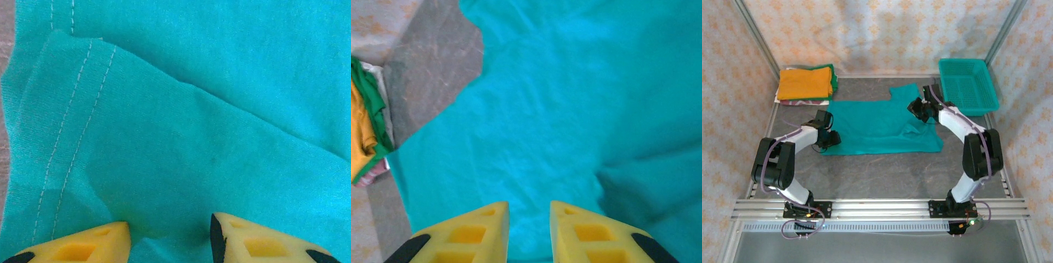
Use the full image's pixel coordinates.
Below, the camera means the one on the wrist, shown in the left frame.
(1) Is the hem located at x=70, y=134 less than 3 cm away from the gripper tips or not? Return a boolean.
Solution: False
